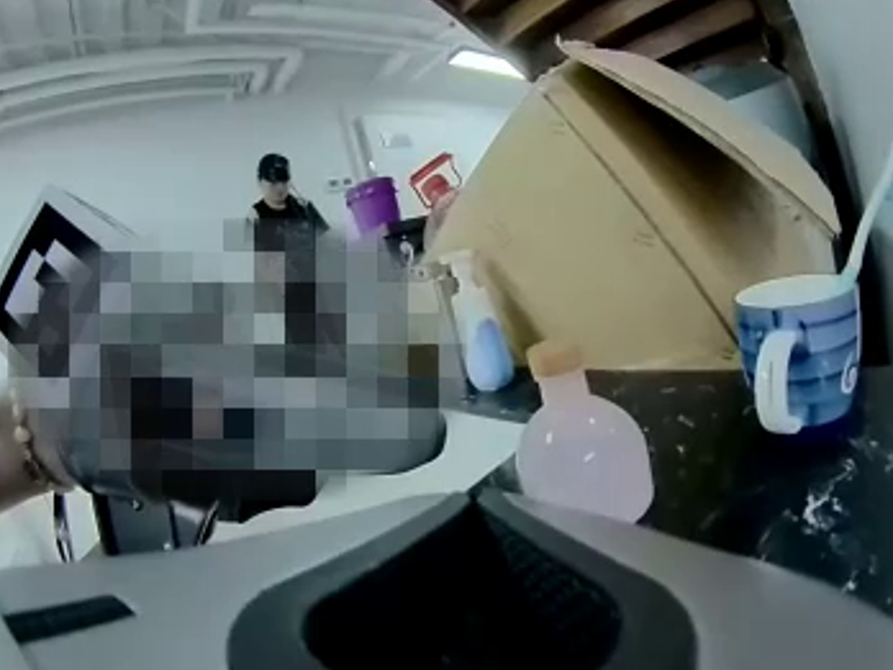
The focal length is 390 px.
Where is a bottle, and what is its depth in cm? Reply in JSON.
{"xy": [586, 458], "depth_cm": 19.1}
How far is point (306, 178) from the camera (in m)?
2.528
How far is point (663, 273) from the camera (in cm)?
32.8
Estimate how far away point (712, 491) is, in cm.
19.2
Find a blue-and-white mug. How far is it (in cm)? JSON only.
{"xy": [796, 355], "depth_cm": 18.2}
